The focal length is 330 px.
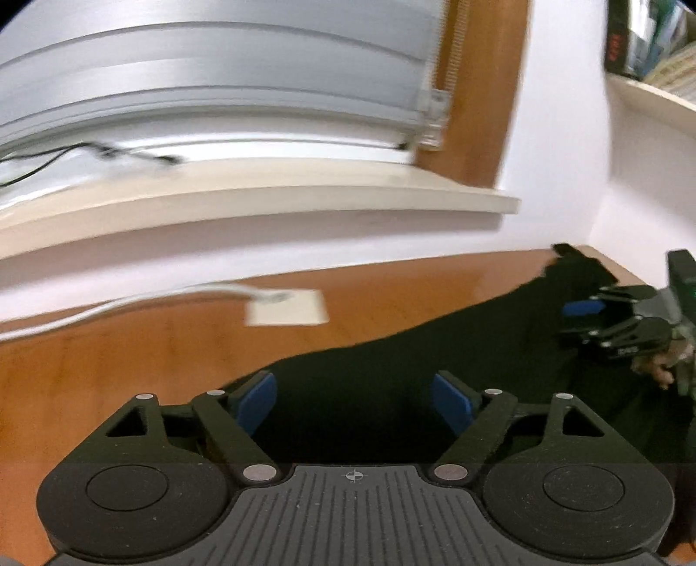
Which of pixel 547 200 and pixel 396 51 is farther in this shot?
pixel 547 200

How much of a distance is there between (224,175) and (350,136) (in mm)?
200

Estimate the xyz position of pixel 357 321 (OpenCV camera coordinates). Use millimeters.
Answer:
(4, 22, 305)

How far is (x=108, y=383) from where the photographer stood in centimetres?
18.2

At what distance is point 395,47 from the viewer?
328mm

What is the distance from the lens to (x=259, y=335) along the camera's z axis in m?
0.263

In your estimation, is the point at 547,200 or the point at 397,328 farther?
the point at 547,200

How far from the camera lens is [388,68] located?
0.344 m

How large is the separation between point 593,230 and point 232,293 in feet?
3.074

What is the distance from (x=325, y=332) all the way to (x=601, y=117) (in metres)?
0.777

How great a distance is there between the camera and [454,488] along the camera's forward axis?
2.09 inches

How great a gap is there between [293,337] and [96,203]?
203 millimetres

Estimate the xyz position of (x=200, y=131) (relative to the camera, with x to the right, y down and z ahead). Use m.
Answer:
(-0.171, -0.187, 0.302)

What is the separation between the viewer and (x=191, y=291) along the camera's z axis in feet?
0.951

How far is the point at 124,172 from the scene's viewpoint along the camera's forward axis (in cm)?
24.1

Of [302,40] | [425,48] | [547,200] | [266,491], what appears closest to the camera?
[266,491]

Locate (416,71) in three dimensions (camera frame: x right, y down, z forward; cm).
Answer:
(8.8, -31.1, 36.1)

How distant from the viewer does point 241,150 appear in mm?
344

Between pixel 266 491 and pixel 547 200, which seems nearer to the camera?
pixel 266 491

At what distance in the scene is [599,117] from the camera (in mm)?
488

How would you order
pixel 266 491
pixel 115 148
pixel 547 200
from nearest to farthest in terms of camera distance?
pixel 266 491, pixel 115 148, pixel 547 200

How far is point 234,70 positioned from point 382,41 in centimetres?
19.2

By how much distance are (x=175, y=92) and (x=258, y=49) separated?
0.101m
